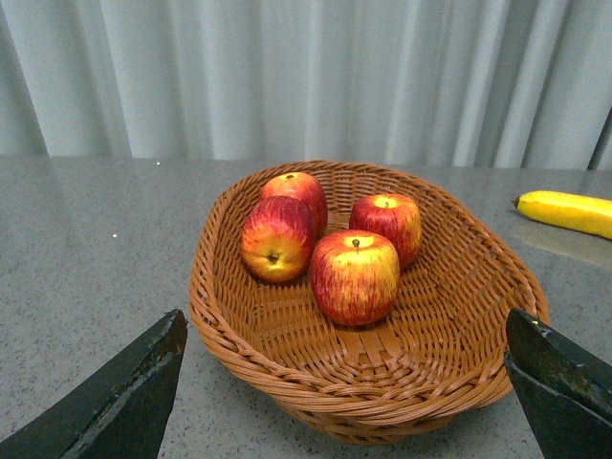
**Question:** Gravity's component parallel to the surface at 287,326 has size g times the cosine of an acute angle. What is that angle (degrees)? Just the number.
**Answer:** 87

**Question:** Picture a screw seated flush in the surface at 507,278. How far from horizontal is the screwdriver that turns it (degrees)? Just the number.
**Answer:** 26

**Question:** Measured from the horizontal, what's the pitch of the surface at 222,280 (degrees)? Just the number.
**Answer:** 68

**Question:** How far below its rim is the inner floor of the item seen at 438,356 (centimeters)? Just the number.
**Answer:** 5.7

